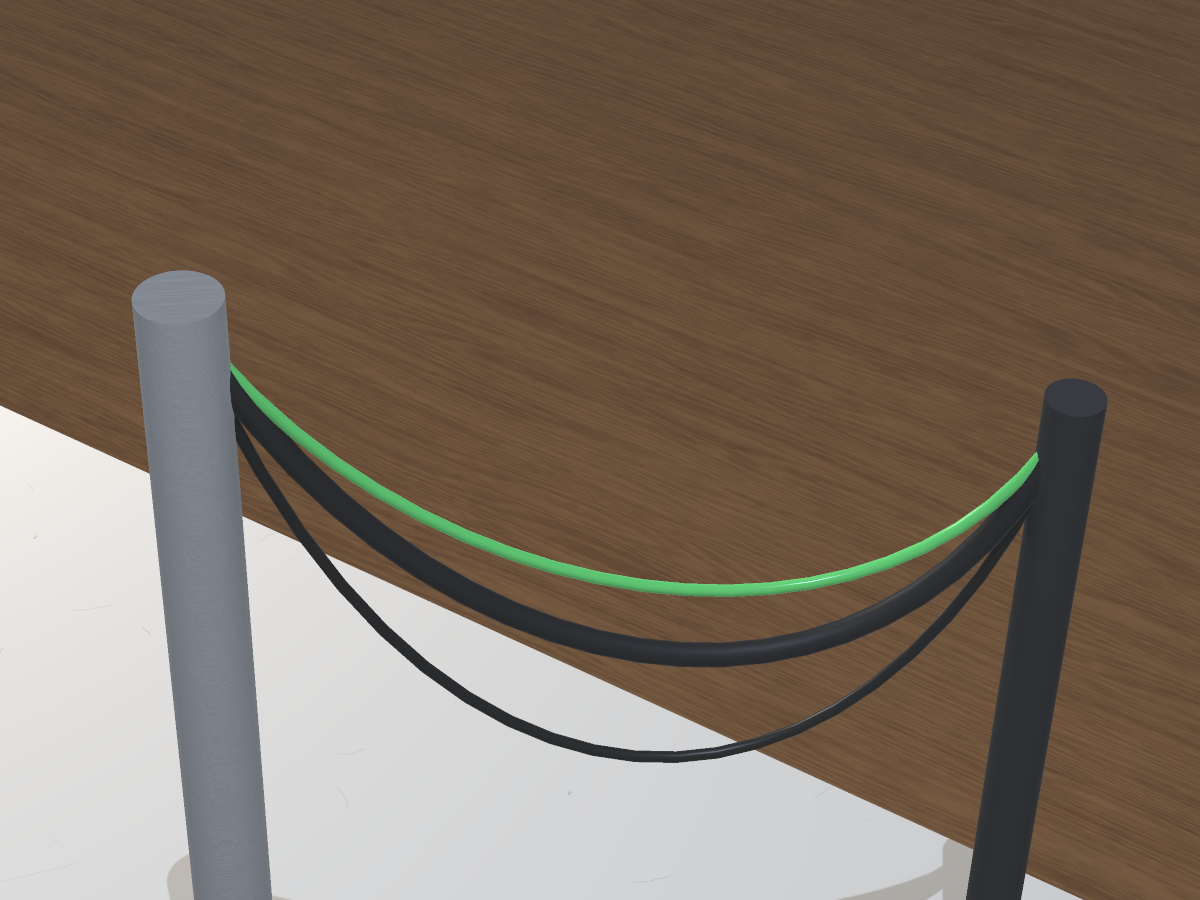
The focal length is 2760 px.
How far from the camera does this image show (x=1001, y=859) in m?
0.86

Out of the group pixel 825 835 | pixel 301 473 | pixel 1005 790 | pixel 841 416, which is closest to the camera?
pixel 301 473

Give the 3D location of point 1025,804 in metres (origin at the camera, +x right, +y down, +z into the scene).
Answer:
(0.130, 0.109, 0.846)

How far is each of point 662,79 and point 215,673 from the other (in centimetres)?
234.5

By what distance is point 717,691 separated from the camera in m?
2.30

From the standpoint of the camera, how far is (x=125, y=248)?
2778 mm

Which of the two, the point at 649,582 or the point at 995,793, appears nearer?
the point at 649,582

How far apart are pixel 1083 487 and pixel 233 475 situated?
0.769ft

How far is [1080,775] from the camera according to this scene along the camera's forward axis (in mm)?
2231

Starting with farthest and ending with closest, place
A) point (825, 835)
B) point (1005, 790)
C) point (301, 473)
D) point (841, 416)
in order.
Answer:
point (841, 416)
point (825, 835)
point (1005, 790)
point (301, 473)

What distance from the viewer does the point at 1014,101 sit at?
303.4cm

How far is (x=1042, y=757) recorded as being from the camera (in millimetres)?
837

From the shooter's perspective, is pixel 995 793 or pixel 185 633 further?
pixel 995 793

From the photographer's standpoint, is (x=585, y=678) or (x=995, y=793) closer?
(x=995, y=793)

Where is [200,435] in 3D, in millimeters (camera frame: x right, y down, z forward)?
(-103, -4, 711)

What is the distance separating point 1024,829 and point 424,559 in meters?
0.22

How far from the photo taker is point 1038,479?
77.0cm

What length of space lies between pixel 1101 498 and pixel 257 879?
1775 millimetres

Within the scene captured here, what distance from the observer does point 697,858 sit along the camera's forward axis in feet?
3.27

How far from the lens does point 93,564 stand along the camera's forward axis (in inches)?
43.84

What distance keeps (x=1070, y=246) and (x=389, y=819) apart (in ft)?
6.31

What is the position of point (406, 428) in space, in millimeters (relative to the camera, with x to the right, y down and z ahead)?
(-180, -20, 2562)

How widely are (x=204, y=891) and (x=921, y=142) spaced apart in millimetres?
2241
